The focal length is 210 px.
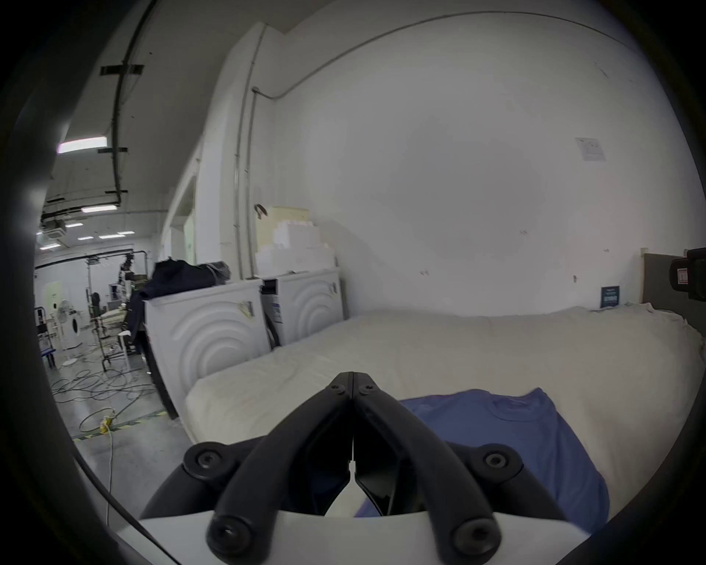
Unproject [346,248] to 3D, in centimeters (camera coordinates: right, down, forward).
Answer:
(-5.2, -26.5, 158.2)

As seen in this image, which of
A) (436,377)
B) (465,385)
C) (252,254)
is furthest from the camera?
(252,254)

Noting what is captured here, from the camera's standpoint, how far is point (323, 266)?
1437mm

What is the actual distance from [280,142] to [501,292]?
2477 millimetres

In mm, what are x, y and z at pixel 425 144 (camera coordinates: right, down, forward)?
(468, -909, 1119)

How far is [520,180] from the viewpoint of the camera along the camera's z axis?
849 millimetres

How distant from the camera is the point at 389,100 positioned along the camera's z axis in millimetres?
1169

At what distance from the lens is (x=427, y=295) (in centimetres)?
128.3

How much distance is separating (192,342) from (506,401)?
1041 millimetres

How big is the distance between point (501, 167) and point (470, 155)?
8.03 inches

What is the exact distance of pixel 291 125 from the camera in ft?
5.747

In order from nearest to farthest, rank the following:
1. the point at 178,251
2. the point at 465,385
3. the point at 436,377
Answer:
the point at 465,385, the point at 436,377, the point at 178,251

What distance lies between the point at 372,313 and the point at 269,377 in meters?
0.845

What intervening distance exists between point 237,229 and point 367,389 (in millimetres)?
1987

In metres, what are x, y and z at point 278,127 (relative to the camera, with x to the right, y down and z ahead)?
(-0.873, -1.794, 1.871)

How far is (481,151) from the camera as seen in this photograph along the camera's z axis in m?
0.939

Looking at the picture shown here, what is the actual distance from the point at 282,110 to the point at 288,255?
2.035 m

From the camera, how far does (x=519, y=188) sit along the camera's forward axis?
862 mm

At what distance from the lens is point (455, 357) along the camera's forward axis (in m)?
0.624

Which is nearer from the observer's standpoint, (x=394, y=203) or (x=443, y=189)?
(x=443, y=189)

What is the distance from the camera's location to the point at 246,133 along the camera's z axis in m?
1.647

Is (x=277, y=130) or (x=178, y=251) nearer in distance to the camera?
(x=277, y=130)

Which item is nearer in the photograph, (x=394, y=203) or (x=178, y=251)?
(x=394, y=203)
